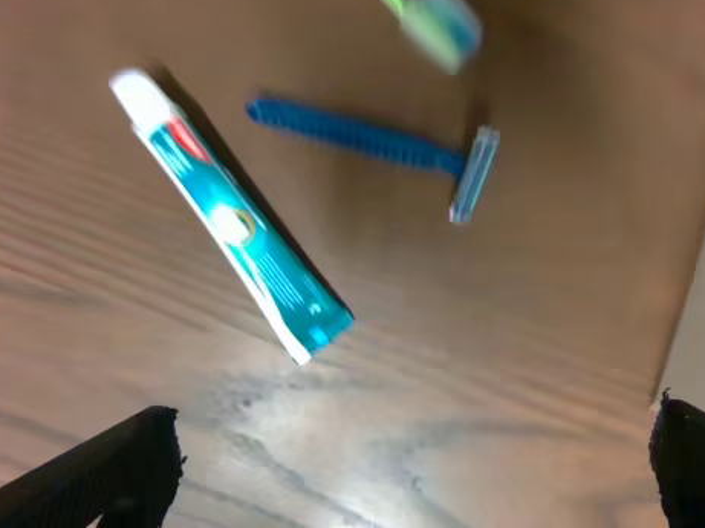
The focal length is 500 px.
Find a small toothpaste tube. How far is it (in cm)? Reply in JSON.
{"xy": [308, 316], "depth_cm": 23.1}
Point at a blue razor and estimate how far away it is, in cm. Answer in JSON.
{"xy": [380, 143], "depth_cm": 23.7}
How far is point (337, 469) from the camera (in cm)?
24.6
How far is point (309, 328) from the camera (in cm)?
23.3
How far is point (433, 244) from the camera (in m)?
0.244
